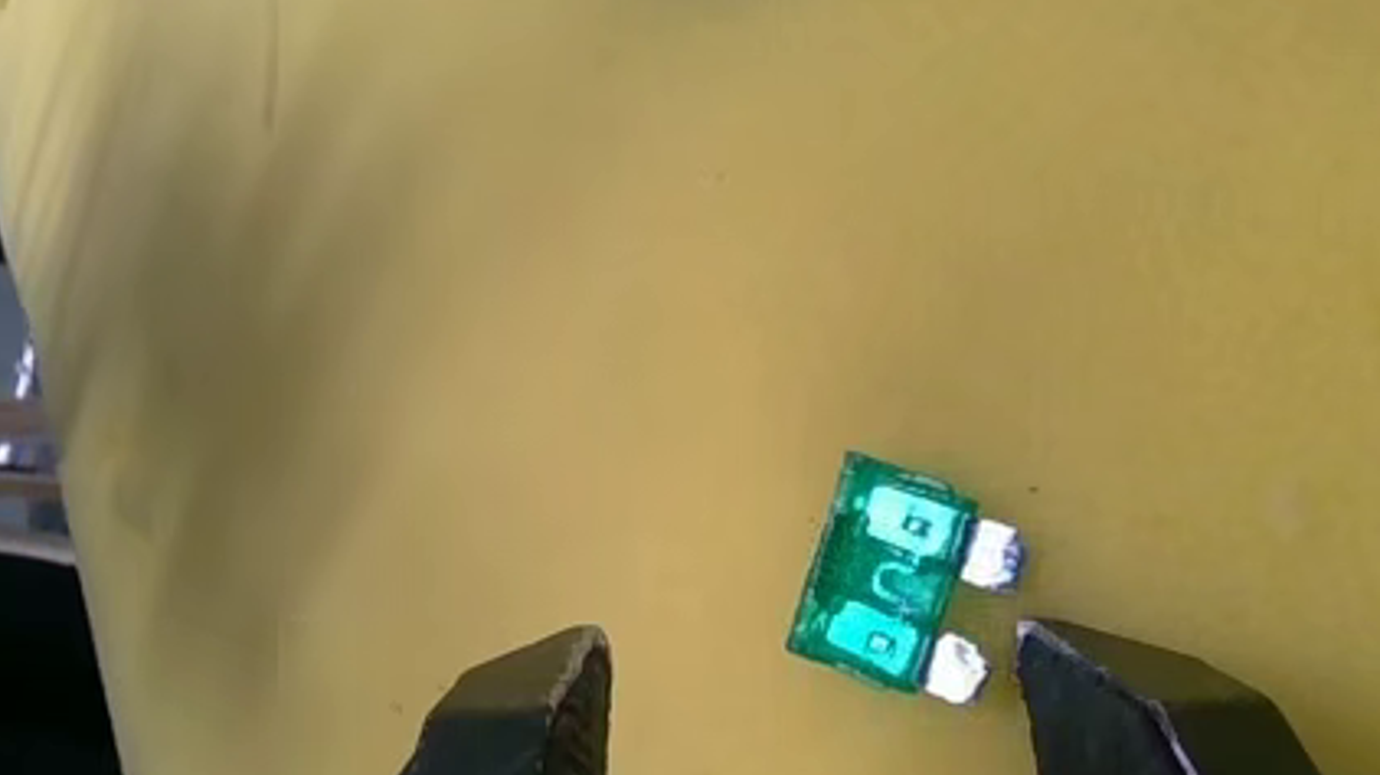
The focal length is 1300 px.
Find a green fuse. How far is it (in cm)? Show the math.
Location: (887, 580)
Endpoints: (879, 681), (943, 485)
Size in pixels = √((943 - 879)² + (681 - 485)²) = 206 px
True size ≈ 1.8 cm
Depth = focal length × true size / size in pixels = 1300 × 1.8 / 206 = 11.4 cm
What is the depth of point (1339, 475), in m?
0.090
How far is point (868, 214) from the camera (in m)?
0.126
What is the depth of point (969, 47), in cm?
11.9
